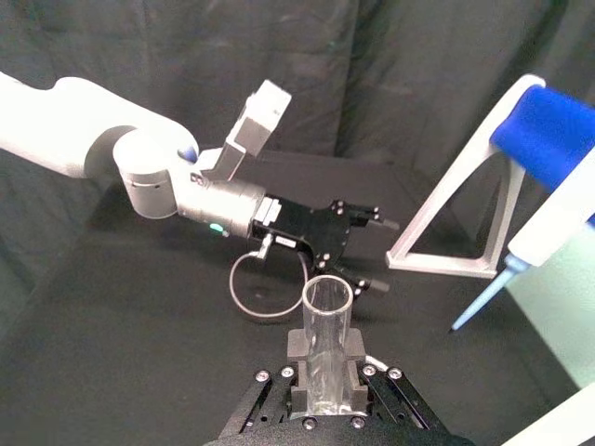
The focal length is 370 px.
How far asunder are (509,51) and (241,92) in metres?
0.510

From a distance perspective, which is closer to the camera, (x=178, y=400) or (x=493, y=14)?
(x=178, y=400)

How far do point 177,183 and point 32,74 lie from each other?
604 mm

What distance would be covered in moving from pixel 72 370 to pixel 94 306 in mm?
77

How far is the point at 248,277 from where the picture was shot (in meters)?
0.466

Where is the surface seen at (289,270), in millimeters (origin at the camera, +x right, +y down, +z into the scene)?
(-10, 62, 487)

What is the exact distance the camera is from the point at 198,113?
754 millimetres

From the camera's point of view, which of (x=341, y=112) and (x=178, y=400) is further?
(x=341, y=112)

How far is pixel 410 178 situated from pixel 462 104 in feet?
0.587

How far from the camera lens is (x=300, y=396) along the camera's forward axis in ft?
0.439

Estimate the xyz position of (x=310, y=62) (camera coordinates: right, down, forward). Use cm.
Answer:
(2.5, -30.6, 69.3)

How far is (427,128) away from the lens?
78.3 centimetres

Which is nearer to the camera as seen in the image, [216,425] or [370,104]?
[216,425]

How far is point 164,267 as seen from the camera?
0.458 metres

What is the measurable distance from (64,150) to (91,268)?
0.148m

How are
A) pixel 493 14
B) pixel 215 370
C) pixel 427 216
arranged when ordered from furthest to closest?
pixel 493 14 > pixel 427 216 > pixel 215 370

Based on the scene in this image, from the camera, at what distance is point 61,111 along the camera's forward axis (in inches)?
14.49

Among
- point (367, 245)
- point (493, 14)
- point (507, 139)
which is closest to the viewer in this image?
point (507, 139)

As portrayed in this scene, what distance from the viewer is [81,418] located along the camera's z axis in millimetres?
304

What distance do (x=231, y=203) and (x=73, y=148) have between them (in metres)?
0.169

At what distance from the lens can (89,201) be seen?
90.3cm

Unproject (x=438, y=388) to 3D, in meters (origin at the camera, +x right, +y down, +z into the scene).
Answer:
(0.149, 0.174, 0.383)

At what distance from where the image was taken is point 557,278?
29.88 inches
